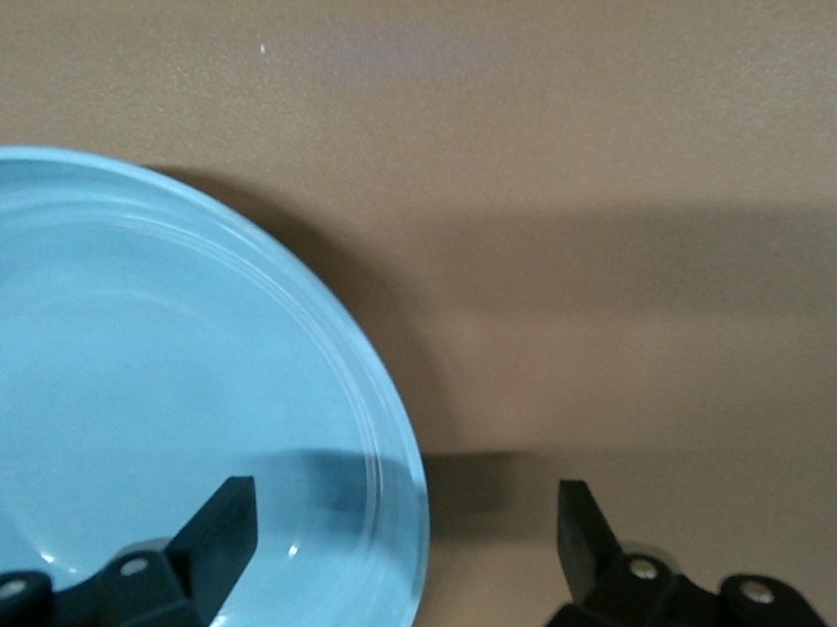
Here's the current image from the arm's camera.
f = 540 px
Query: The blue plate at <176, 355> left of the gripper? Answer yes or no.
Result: yes
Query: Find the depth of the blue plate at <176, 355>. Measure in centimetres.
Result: About 15.9 cm.
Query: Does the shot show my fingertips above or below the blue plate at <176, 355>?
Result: The fingertips appear below the blue plate at <176, 355> in the shot.
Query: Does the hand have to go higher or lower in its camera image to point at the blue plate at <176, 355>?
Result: Go up to aim at the blue plate at <176, 355>.
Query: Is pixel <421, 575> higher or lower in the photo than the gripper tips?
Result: In the photo, pixel <421, 575> appears lower than the gripper tips.
